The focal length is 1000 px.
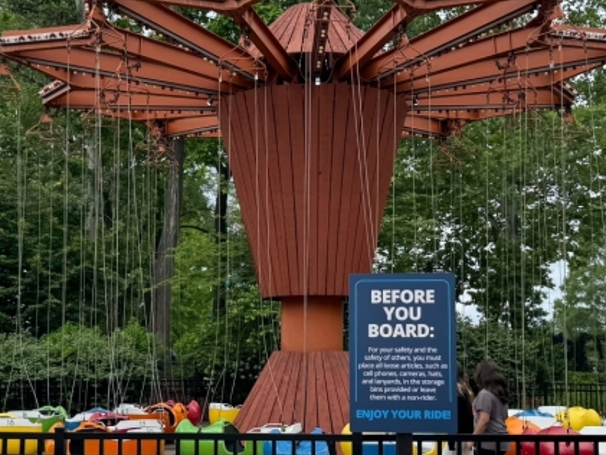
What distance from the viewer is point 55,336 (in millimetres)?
25727

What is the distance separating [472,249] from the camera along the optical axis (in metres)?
28.8

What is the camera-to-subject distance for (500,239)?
28.6 metres

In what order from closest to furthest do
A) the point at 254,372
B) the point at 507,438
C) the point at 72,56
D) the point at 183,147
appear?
the point at 507,438 → the point at 72,56 → the point at 254,372 → the point at 183,147

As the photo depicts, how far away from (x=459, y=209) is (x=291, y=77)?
51.0ft

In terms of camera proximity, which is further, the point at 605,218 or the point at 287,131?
the point at 605,218

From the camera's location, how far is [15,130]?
35.9m

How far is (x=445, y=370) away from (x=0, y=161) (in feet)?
96.0

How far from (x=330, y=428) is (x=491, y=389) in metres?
3.52

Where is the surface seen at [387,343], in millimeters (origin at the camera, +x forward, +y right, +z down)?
(9117, 771, 1058)

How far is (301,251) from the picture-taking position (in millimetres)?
14227

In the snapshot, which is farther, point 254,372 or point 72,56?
point 254,372

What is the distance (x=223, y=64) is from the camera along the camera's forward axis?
46.8ft

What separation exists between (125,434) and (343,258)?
24.1ft

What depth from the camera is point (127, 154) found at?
3350cm

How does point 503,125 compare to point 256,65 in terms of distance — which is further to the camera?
point 503,125

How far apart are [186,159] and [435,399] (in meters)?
24.8

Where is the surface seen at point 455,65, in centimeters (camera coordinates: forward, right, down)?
(1424, 213, -226)

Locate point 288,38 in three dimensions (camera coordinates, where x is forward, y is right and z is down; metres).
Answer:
(14.70, -0.22, -2.74)

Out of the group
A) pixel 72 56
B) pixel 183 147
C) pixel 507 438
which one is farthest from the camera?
pixel 183 147

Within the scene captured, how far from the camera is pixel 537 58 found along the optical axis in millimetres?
14671

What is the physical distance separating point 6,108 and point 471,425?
2858 cm

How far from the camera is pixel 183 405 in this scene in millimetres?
19778
